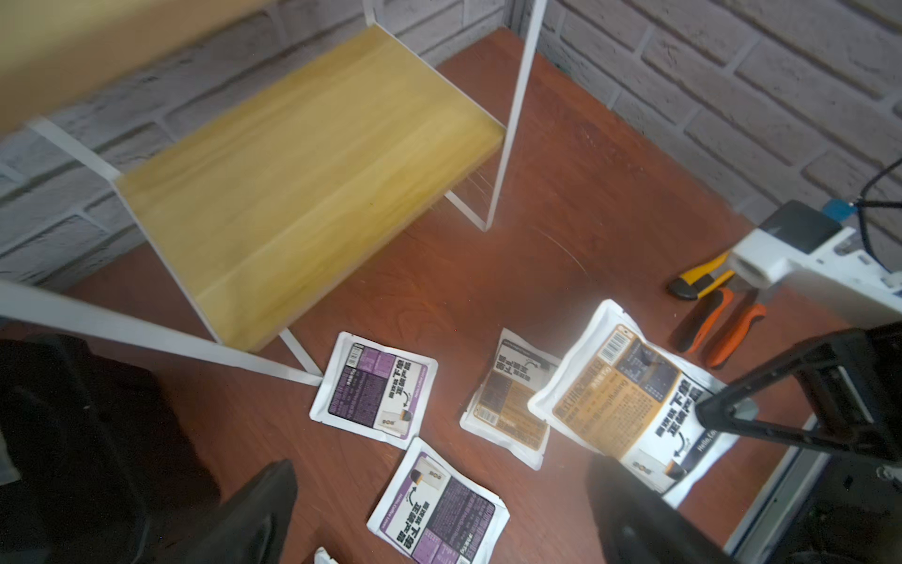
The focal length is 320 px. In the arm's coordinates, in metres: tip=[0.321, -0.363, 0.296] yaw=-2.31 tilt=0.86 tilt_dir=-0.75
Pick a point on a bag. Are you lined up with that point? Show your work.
Bag: at (371, 400)
Spot straight below the gripper: (440, 439)
Error right in the image ≈ -0.079 m
Error up in the image ≈ 0.038 m
Image right, in the arm's axes = (cos(yaw), sin(yaw)) = (cos(-2.31), sin(-2.31)) = (-0.674, -0.739)
Image up, in the arm's axes = (-sin(yaw), cos(yaw)) = (0.739, -0.674)
Move = error right × image right + error up × image up = -0.079 × (-0.674, -0.739) + 0.038 × (0.739, -0.674) = (0.081, 0.033) m
Target = tip + move = (0.321, -0.363) + (0.081, 0.033) = (0.402, -0.330) m
Distance to move = √(0.081² + 0.033²) = 0.087 m
Lined up (within 0.02 m)? 0.087 ≥ 0.02, so no
